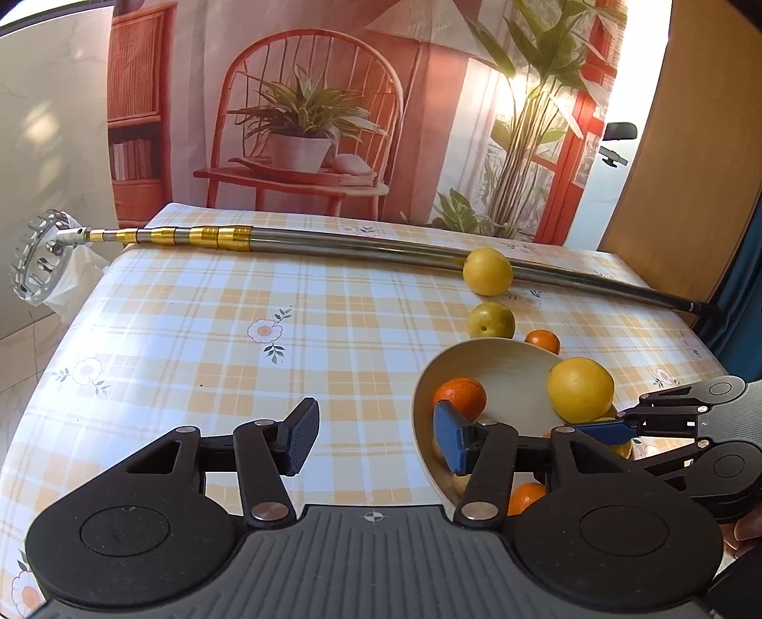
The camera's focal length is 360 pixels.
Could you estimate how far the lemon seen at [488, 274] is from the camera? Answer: about 15.1 inches
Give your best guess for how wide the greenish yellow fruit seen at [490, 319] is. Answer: about 1.8 inches
